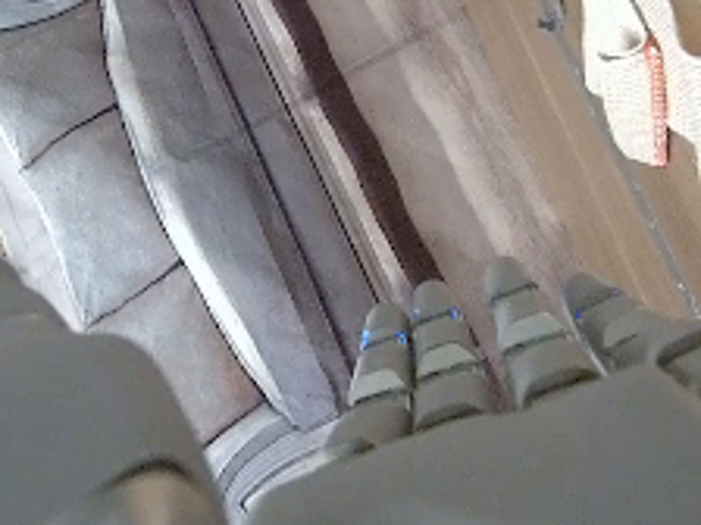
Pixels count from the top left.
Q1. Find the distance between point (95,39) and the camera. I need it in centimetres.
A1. About 81.5 cm from the camera.

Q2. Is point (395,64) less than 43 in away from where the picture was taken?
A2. yes

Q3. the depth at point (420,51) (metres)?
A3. I'd say 0.745 m.

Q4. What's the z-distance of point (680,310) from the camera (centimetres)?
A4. 44.6 cm, roughly.

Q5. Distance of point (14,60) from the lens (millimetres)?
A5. It's roughly 817 mm from the lens.

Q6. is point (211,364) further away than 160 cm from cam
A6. no

